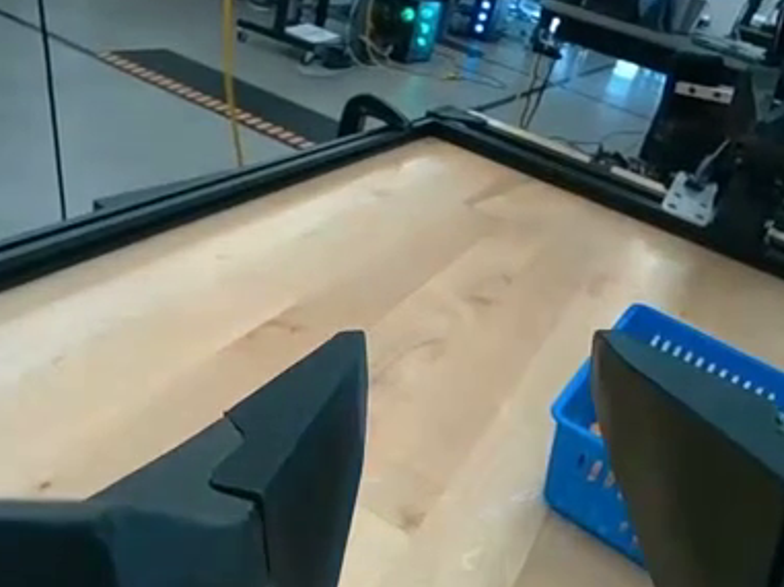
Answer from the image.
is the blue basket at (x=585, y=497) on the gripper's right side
Yep
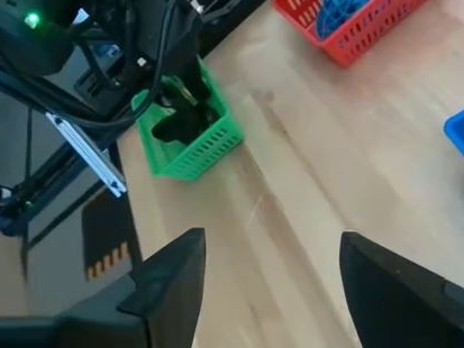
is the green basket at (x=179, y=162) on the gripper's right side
Nope
